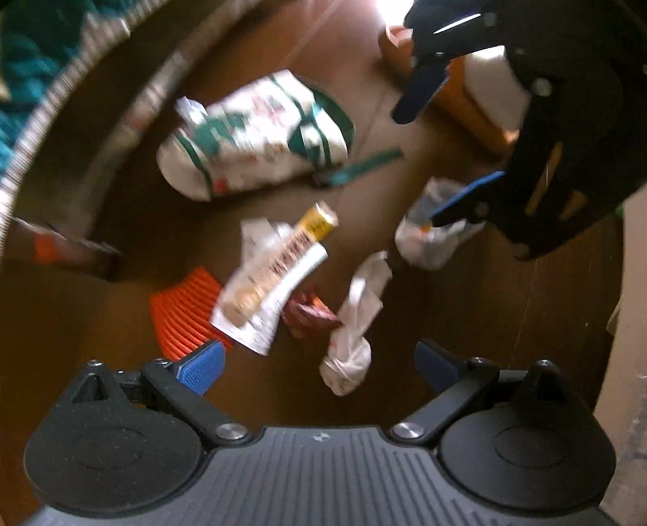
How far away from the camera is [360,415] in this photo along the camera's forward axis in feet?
0.978

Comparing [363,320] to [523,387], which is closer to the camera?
[523,387]

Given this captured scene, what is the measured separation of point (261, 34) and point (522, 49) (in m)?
0.421

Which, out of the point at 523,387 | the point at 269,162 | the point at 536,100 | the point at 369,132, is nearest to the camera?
the point at 523,387

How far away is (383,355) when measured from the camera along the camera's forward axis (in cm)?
31.1

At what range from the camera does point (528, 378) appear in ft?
0.242

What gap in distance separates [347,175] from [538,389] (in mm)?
302

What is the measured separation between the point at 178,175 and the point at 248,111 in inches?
3.60

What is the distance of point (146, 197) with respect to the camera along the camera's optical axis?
31.1 centimetres

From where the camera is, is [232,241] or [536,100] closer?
[536,100]

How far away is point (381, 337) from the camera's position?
31.3 centimetres

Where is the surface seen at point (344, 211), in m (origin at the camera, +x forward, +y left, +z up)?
(0.328, -0.027, 0.065)

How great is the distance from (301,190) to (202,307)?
16.6cm

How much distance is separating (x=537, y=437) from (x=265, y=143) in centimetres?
27.6

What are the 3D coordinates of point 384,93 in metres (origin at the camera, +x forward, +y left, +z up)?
(0.357, -0.089, 0.243)

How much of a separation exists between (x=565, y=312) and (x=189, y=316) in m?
0.497

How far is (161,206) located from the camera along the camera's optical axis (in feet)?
1.019

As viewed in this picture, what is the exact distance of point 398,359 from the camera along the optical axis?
311 mm

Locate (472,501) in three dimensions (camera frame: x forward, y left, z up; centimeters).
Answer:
(3.8, -2.8, -4.2)

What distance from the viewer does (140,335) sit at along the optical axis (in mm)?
290

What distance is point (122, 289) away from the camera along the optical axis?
0.967 feet

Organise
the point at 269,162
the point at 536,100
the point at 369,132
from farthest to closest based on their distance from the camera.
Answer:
the point at 369,132, the point at 269,162, the point at 536,100

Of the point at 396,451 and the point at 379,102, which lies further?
the point at 379,102
